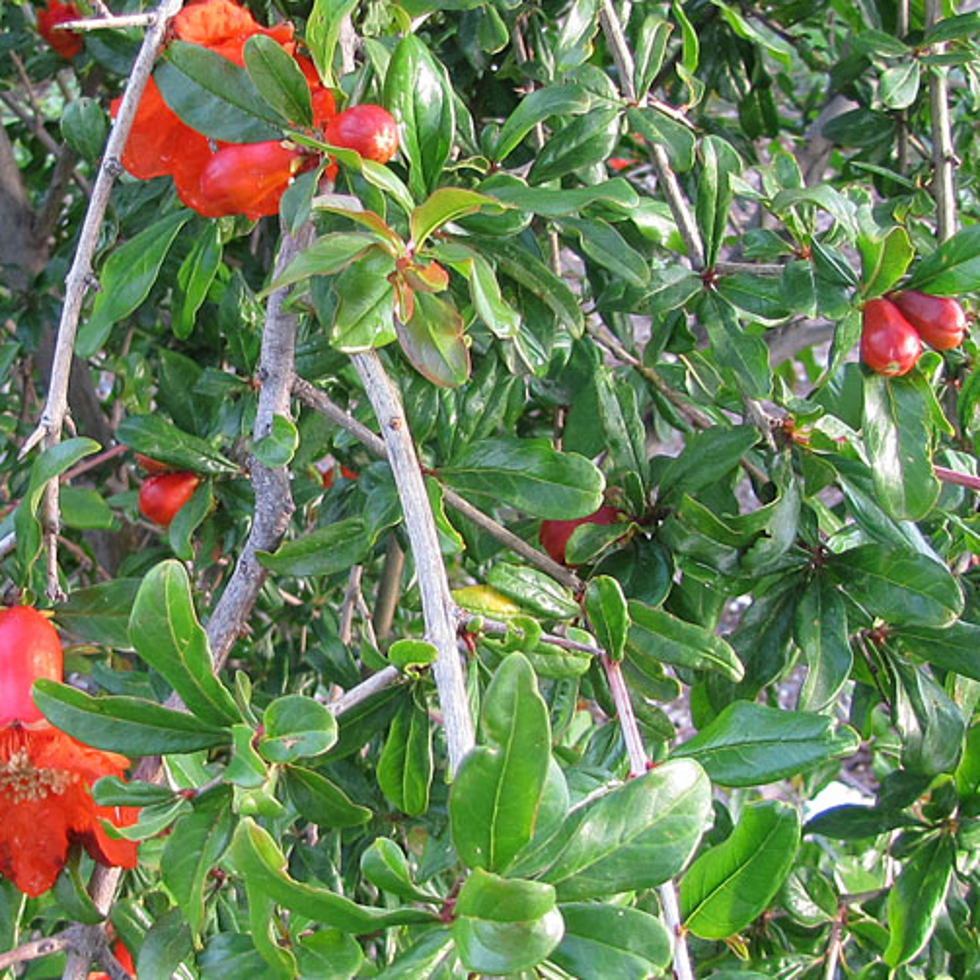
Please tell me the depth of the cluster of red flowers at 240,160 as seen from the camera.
43.2 centimeters
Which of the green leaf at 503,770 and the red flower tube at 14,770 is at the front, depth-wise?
the green leaf
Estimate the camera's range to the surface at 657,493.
48.2 centimeters
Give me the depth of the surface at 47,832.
44.0 centimeters
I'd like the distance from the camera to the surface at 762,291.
47.6 centimeters
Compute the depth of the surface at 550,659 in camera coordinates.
41.7 centimeters
